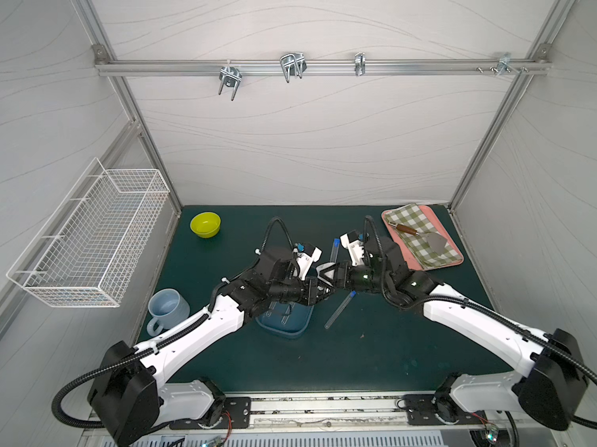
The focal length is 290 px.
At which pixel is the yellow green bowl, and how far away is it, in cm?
(205, 225), 113.9 cm
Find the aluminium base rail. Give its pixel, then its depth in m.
(343, 410), 0.767 m
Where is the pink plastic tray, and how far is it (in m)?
(428, 213), 1.209 m
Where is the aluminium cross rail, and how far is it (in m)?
(102, 67), 0.785 m
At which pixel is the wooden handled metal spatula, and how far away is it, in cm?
(435, 241), 110.3 cm
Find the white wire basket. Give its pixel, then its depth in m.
(91, 252), 0.696 m
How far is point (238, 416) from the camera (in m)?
0.744
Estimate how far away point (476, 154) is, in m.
1.072
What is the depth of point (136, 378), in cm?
40.0
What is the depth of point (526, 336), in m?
0.450
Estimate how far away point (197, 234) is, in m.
1.112
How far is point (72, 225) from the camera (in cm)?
66.3
